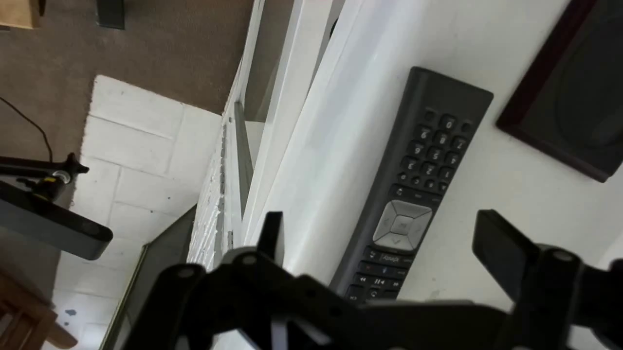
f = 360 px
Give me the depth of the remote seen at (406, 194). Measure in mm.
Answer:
219 millimetres.
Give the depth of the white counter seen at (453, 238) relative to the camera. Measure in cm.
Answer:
27.7 centimetres.
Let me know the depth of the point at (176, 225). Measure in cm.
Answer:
153.8 centimetres.
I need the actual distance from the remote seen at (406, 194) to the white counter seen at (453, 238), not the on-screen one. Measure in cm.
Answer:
8.6 centimetres.
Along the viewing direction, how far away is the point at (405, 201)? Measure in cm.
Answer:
22.1 centimetres.
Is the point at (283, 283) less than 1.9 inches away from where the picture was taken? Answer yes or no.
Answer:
No.
